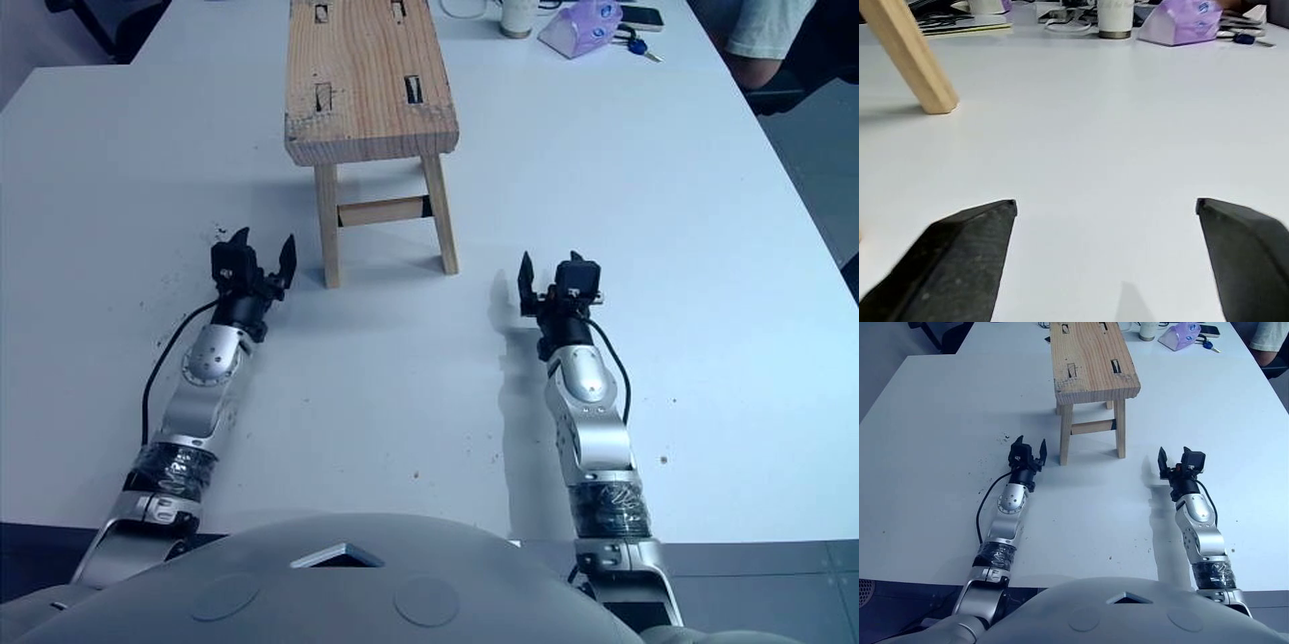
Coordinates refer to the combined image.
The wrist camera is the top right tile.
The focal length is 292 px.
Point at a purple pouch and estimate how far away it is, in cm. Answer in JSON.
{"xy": [1183, 19], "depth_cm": 47.6}
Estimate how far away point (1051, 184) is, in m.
0.187
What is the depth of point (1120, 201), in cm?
17.4
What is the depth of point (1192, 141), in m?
0.228
